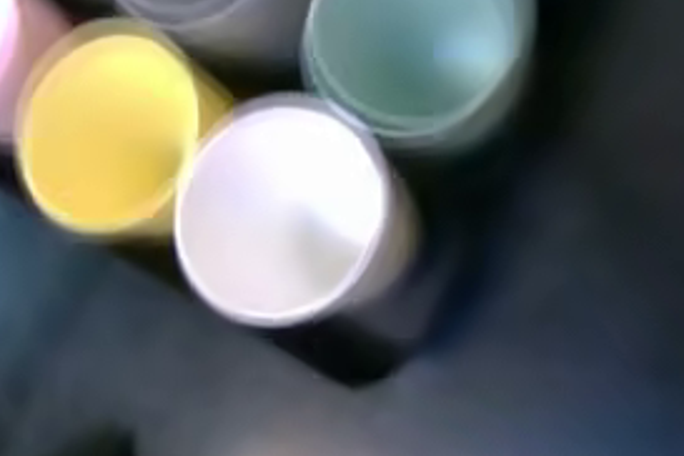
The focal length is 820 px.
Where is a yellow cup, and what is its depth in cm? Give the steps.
Location: (124, 108)
Opposite edges: (68, 226), (158, 33)
Size in pixels = √((158 − 68)² + (226 − 33)²) = 213 px
Real size ≈ 7.6 cm
Depth = focal length × real size / size in pixels = 820 × 7.6 / 213 = 29.3 cm
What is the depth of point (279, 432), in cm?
35.2
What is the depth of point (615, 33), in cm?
34.3
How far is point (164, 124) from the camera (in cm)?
31.5
